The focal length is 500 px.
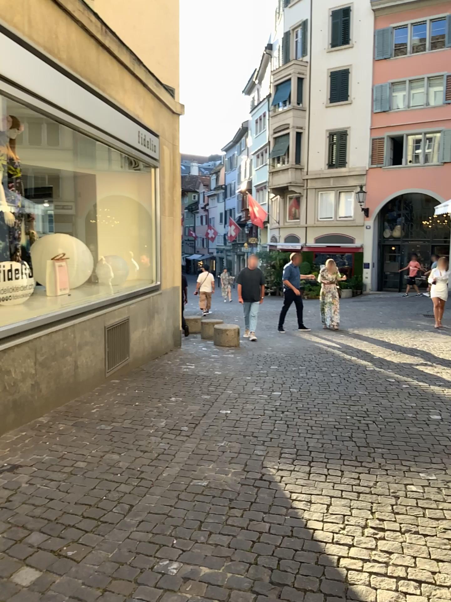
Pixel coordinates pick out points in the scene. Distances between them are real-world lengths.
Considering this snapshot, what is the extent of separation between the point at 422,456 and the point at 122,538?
229 cm

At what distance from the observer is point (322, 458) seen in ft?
11.8

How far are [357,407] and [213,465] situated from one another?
1.97 meters

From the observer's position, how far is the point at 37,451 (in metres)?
3.49

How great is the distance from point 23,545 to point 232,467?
1.45 metres

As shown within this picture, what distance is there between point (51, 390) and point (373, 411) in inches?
117

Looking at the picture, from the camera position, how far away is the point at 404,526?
266 cm

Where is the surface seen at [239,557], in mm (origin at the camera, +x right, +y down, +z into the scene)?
(70, 1224, 2338)

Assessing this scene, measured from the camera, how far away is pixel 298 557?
2354mm

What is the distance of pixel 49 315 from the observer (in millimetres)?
4461

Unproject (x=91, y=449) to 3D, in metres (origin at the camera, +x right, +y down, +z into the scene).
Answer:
(-0.96, 1.11, 3.62)

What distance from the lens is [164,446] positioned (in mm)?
3758

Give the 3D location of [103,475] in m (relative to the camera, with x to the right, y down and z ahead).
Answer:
(-0.77, 1.15, 3.19)

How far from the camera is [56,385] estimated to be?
4.59m

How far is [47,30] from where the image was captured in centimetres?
434

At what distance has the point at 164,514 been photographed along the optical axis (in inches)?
107
